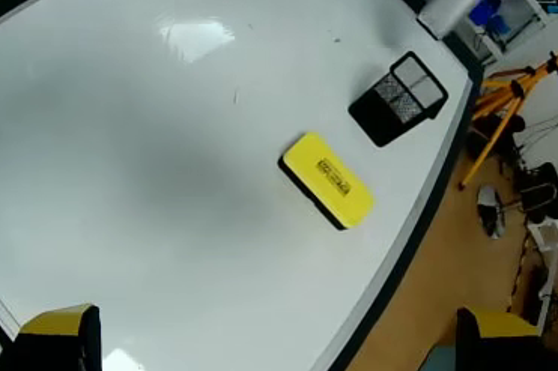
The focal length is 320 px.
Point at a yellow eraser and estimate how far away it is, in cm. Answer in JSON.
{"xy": [309, 161], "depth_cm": 33.0}
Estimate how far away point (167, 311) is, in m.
0.25
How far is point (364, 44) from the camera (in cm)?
48.7
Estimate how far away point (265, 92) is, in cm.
37.3
